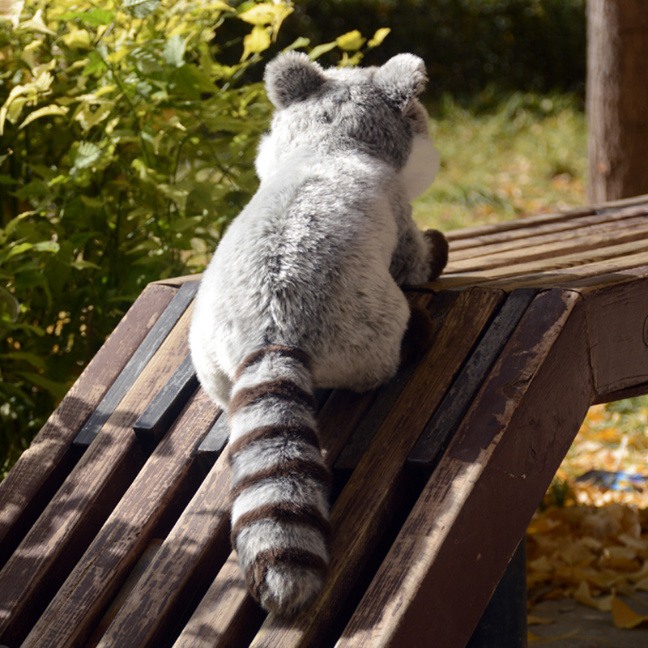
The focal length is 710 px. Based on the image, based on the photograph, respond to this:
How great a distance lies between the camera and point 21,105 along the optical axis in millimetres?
2480

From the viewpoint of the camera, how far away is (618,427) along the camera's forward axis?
4387mm

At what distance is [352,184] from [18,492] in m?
1.32

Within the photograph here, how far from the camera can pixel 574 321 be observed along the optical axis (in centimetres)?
180

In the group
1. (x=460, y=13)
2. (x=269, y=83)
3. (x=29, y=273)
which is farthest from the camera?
(x=460, y=13)

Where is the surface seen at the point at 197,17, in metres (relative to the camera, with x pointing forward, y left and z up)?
(2.93, 0.53, 1.27)

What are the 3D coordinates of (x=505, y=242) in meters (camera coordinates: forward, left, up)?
(3.06, -0.79, 0.35)

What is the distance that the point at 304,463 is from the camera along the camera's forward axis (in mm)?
1478

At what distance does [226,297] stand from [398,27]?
32.8ft

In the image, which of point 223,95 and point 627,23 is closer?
point 223,95

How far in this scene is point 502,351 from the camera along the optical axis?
1.83 m

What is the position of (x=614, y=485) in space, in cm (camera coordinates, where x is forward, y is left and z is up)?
(373, -154, -86)

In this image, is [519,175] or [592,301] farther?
[519,175]

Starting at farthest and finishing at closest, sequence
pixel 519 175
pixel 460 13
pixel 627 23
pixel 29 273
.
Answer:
pixel 460 13
pixel 519 175
pixel 627 23
pixel 29 273

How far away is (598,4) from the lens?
14.8 ft

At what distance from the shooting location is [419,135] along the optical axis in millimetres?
2148

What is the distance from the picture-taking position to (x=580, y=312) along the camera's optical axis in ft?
5.93

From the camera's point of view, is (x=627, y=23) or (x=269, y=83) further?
(x=627, y=23)

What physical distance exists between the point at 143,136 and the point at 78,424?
1.13m

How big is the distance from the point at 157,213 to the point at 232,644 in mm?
1800

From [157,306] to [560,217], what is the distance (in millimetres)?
2058

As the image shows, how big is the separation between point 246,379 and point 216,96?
66.2 inches

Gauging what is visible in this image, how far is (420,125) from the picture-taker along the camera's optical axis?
216 centimetres
